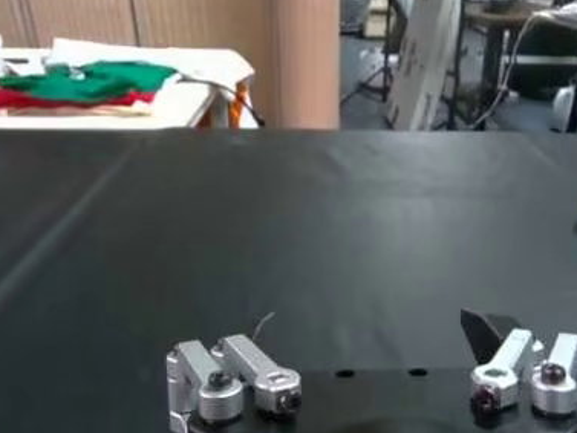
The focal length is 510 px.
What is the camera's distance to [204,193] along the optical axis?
537 mm

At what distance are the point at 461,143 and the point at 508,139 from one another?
7.0 centimetres

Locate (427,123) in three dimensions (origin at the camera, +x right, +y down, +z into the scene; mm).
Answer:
(744, -496, 2591)

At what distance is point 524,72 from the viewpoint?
142.38 inches

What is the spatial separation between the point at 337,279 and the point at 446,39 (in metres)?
2.232

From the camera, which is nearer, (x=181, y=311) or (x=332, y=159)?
(x=181, y=311)

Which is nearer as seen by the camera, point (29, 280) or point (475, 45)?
point (29, 280)

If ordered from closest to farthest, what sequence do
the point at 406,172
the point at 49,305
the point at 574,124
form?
the point at 49,305 < the point at 406,172 < the point at 574,124

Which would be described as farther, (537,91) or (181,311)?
(537,91)

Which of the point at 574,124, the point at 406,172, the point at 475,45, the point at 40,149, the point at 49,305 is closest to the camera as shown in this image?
the point at 49,305

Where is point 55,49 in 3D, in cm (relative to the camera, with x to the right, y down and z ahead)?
(-38.2, -27.8, 87.8)

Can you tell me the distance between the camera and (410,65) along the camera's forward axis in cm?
277.0

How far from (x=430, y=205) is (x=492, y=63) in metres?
1.959

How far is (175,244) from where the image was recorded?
1.497ft

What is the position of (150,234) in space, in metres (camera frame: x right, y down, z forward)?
(-0.121, 0.016, 0.471)

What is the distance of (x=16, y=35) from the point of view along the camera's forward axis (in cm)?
194.7

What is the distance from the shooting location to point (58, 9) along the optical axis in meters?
1.835

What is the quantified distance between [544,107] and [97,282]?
3647 mm

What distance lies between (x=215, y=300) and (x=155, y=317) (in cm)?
4.3

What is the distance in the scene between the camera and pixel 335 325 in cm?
35.3

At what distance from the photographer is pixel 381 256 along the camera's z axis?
423mm

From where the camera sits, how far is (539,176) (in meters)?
0.544

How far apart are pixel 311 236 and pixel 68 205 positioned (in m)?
0.248
